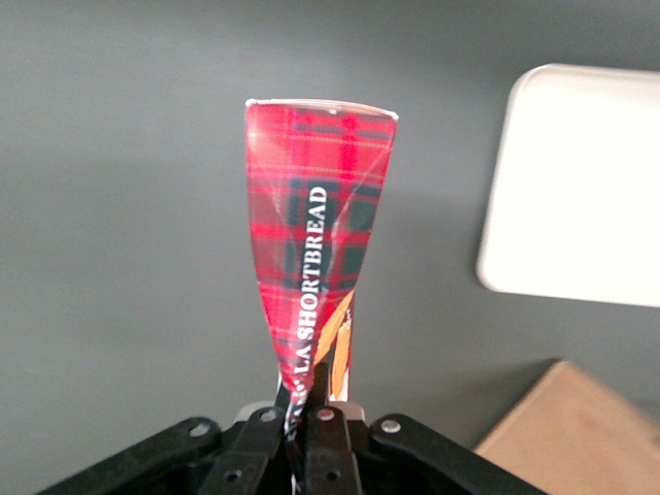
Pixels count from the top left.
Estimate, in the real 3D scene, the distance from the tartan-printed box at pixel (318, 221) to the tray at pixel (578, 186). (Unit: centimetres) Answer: 47.7
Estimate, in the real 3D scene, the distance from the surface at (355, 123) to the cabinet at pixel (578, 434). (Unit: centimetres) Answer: 52.2
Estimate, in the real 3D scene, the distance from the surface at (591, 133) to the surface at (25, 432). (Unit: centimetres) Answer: 87.9
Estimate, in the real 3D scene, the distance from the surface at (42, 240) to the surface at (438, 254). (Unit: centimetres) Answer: 51.2
